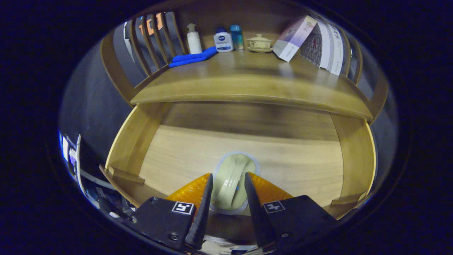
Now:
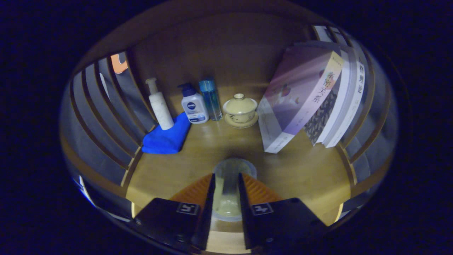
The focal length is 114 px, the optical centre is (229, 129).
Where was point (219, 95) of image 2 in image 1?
[243, 36]
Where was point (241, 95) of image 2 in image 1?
[260, 35]
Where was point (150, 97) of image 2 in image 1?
[188, 33]
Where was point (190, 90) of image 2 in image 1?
[222, 29]
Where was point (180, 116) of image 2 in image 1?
[209, 48]
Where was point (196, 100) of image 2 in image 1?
[226, 34]
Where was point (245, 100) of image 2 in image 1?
[263, 37]
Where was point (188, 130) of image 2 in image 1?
[214, 54]
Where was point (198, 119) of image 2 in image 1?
[225, 48]
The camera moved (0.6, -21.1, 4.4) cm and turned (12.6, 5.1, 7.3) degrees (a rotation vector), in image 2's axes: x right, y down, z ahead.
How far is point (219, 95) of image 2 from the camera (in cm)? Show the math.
In image 1: (243, 36)
Lens distortion: too large to triangulate
Depth: about 30.0 cm
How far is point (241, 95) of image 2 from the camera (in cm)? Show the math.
In image 1: (260, 35)
Lens distortion: too large to triangulate
Depth: about 25.8 cm
